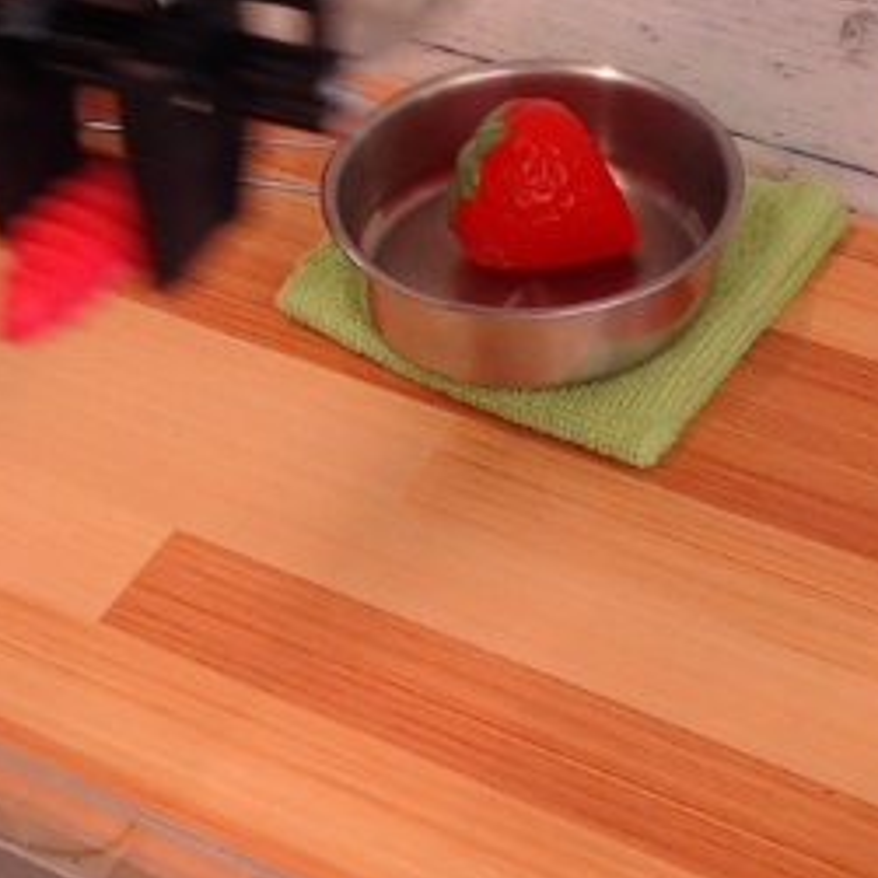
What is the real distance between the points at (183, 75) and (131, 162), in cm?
2.3
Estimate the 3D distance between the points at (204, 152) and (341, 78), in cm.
2.8
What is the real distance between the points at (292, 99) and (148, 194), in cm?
3.3
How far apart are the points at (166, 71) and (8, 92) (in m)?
0.041
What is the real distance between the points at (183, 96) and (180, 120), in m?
0.005
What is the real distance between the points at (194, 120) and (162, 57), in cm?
1.2
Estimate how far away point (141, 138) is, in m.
0.363
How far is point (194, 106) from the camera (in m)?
0.357
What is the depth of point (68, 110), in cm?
39.8
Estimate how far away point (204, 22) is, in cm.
35.3
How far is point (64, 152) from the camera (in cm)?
40.1
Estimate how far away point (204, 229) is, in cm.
37.8
